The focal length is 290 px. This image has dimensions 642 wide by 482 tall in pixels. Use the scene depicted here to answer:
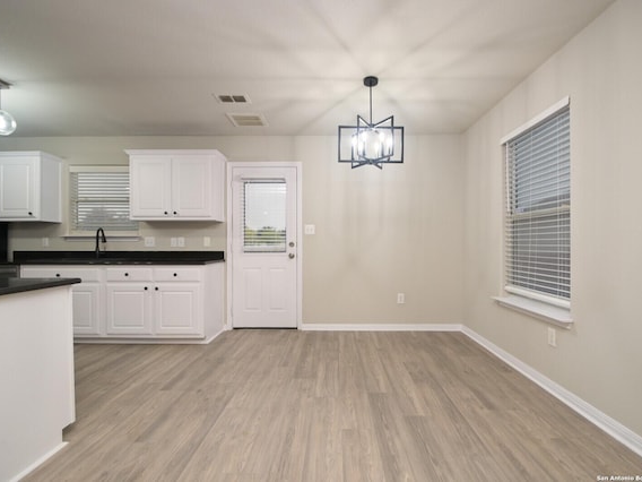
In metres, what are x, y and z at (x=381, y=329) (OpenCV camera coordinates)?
(0.79, 1.15, 3.73)

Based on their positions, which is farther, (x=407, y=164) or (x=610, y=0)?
(x=407, y=164)

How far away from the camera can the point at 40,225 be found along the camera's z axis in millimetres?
4001

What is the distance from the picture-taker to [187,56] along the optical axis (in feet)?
7.47

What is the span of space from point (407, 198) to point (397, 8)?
229 cm

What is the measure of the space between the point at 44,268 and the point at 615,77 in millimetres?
5200

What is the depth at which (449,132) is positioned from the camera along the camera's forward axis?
12.1 ft

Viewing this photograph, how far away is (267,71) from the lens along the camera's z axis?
2.44m

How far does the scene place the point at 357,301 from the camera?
3770 mm

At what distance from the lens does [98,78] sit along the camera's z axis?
8.55 ft

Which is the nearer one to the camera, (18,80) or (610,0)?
(610,0)

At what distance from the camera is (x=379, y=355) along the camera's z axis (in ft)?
9.40

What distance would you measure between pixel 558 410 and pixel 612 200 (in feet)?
4.50

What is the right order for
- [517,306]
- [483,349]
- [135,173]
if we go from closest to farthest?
1. [517,306]
2. [483,349]
3. [135,173]

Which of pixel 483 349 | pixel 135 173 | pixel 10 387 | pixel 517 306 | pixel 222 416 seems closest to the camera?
pixel 10 387

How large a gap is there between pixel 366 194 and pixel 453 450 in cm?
286

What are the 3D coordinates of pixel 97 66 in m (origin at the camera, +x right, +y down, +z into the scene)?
(-1.78, -1.40, 2.43)

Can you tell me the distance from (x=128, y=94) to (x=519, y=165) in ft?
12.3

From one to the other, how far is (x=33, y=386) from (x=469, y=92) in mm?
3724

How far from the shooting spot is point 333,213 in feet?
12.5

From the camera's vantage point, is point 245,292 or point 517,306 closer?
point 517,306

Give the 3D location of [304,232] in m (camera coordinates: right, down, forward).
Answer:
(-0.20, -0.11, 3.83)

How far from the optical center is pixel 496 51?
211 cm
